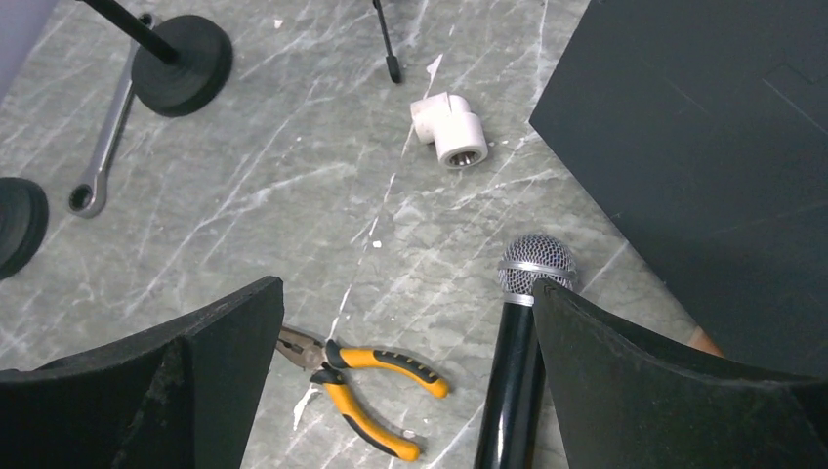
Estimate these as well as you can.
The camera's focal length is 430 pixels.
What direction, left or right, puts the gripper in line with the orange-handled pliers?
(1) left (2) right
1
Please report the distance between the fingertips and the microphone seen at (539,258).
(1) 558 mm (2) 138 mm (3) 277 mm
2
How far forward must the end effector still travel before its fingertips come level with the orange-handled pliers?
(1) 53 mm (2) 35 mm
1
